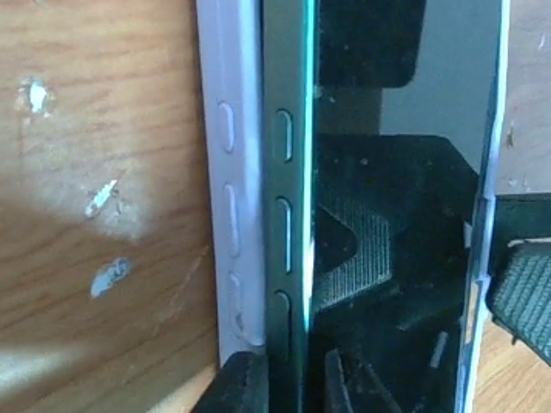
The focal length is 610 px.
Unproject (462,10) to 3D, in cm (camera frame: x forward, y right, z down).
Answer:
(10.6, 3.4, -3.5)

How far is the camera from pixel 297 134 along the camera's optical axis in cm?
8.1

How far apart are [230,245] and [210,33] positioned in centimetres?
3.1

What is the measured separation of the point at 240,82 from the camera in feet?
0.266

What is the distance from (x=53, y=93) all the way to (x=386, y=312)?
0.067 metres

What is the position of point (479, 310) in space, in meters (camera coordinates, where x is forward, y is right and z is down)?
(0.140, 0.047, 0.024)

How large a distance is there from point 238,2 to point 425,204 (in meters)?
0.053

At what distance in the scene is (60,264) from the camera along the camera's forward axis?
79 millimetres

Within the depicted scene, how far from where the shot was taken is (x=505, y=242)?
0.150 metres

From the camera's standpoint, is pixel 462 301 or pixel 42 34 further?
pixel 462 301

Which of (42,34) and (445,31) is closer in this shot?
(42,34)

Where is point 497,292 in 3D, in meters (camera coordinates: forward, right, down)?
(0.122, 0.045, 0.017)

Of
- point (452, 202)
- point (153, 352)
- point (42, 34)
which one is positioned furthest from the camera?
point (452, 202)

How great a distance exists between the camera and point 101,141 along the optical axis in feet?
0.258

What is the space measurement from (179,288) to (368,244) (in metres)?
0.031

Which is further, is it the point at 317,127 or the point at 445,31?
the point at 445,31

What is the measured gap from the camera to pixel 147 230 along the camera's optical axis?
0.088 m

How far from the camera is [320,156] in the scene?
8.4 centimetres

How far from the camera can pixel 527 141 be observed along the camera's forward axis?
18.5 centimetres

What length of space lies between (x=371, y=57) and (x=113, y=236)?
4.5 centimetres

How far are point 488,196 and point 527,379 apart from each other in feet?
0.478

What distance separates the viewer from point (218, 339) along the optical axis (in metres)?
0.104

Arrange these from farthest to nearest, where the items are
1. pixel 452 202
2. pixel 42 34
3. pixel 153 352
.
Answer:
pixel 452 202 → pixel 153 352 → pixel 42 34
